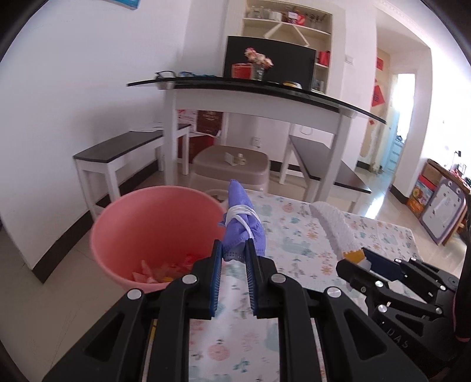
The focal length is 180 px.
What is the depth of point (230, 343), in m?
0.153
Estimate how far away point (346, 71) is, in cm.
116.3
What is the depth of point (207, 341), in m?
0.150
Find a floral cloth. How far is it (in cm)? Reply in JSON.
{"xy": [236, 348], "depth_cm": 14.9}
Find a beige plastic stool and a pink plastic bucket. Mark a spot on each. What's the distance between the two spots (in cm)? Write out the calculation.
Beige plastic stool: at (211, 173), depth ~ 59.7 cm
Pink plastic bucket: at (161, 224), depth ~ 34.8 cm
Difference across the image ~ 15.8 cm
Depth difference = 59.7 - 34.8 = 24.9 cm
Straight-line distance = sqrt(difference across the image**2 + depth difference**2) = sqrt(15.8**2 + 24.9**2) = 29.5 cm
